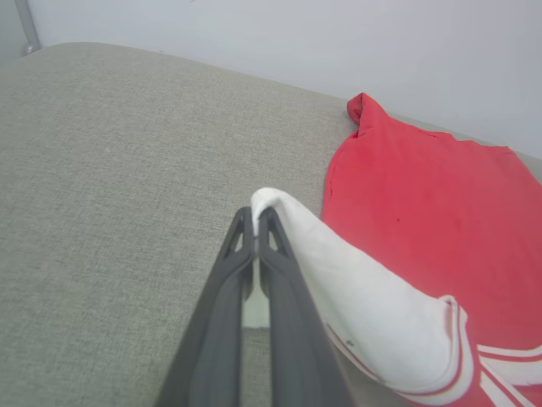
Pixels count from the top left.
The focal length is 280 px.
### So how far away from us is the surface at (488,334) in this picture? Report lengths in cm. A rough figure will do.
21 cm from the camera.

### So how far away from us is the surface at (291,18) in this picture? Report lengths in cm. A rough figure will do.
50 cm from the camera.

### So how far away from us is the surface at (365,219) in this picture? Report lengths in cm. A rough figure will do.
25 cm from the camera.

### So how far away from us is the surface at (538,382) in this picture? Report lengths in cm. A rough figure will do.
19 cm from the camera.

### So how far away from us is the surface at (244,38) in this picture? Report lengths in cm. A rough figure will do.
53 cm from the camera.

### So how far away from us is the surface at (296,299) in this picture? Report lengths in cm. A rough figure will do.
7 cm from the camera.

